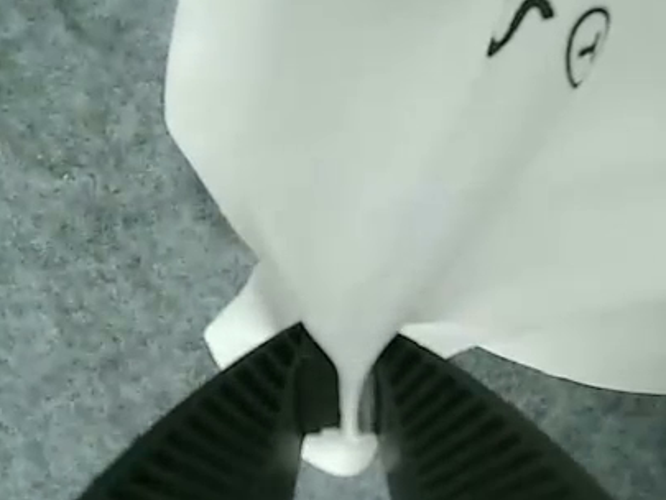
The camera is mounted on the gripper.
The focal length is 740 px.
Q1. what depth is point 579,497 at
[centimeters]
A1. 8.5 cm

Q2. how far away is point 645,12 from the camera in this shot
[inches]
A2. 5.9 in

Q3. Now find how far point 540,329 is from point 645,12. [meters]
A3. 0.076 m

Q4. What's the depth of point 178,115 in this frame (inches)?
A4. 6.6 in

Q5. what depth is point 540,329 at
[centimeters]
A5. 17.7 cm

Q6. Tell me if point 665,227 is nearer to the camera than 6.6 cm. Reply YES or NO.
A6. NO

